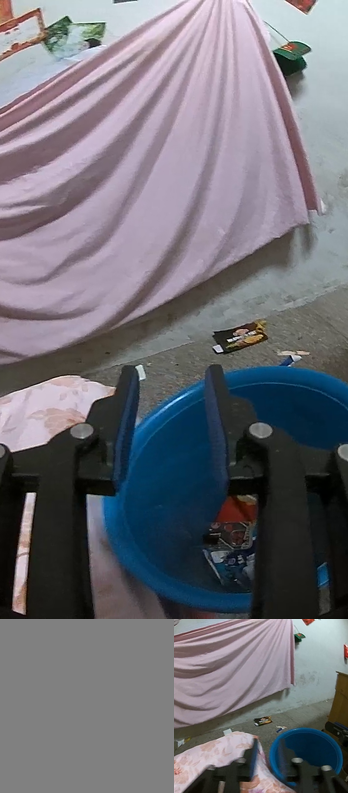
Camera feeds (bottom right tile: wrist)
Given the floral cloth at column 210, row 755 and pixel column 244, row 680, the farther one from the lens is pixel column 244, row 680.
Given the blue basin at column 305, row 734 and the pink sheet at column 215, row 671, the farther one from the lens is the pink sheet.
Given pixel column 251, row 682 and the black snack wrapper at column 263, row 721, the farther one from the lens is the black snack wrapper at column 263, row 721.
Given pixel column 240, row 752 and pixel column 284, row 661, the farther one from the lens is pixel column 284, row 661.
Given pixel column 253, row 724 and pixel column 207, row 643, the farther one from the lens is pixel column 253, row 724.
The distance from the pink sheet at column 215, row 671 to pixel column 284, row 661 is 75 cm.
